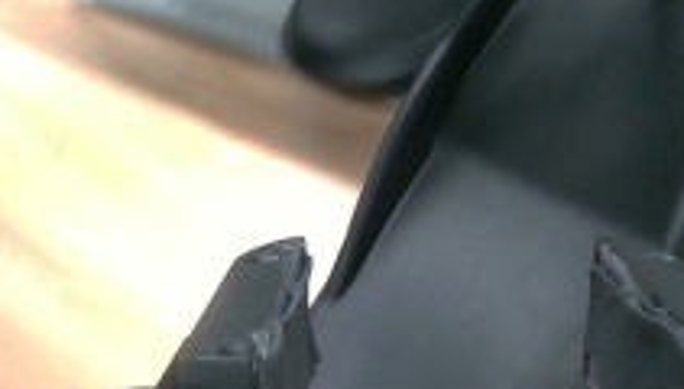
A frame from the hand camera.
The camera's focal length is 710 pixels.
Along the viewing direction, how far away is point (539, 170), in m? 0.214 metres.
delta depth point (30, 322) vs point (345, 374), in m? 0.063 metres.
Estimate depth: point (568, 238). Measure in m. 0.200 metres.
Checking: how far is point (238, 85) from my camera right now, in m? 0.321 metres.
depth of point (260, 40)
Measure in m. 0.329 metres.
